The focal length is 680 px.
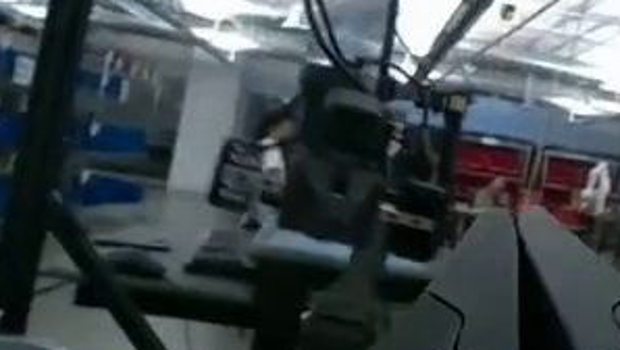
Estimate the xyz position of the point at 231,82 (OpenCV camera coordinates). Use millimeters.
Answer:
(-628, -782, 5832)

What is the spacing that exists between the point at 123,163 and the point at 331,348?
5.334 metres

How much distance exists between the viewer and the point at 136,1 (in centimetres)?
593.5

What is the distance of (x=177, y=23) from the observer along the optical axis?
5909mm

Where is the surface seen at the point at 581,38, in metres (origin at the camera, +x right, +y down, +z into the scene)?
(2.309, -1.160, 5.402)

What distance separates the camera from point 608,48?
5.364m

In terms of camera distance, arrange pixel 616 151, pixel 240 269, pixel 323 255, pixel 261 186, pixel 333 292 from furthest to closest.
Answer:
pixel 616 151 > pixel 240 269 > pixel 323 255 > pixel 333 292 > pixel 261 186

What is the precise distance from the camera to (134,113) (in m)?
5.901

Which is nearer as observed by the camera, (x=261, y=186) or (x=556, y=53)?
(x=261, y=186)

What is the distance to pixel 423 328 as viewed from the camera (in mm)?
66

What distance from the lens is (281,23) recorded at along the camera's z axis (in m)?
5.763

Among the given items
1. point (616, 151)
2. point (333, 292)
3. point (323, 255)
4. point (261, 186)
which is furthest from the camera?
point (616, 151)

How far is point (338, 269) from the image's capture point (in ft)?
4.077

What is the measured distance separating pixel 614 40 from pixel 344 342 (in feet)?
17.735

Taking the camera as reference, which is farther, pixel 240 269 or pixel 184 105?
pixel 184 105

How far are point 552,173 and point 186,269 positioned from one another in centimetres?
480.3

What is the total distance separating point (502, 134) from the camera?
566.8cm

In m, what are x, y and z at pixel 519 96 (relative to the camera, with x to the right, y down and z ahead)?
(1.818, -0.676, 5.650)

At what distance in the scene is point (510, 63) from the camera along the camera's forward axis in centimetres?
563.9

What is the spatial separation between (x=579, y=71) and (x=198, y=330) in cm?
496.3

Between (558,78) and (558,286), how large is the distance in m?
5.959

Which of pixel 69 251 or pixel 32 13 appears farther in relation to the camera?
pixel 32 13

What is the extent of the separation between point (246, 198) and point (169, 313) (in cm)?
77.6
